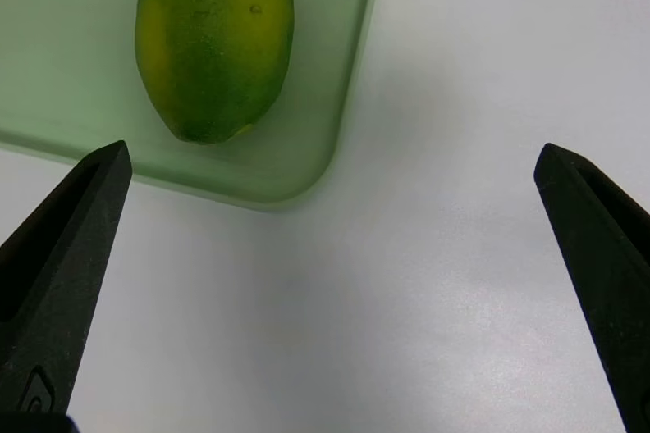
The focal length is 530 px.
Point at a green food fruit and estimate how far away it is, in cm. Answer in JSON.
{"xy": [217, 14], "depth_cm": 18.6}
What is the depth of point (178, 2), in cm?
18.7
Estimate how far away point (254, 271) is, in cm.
25.5
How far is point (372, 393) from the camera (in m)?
0.248
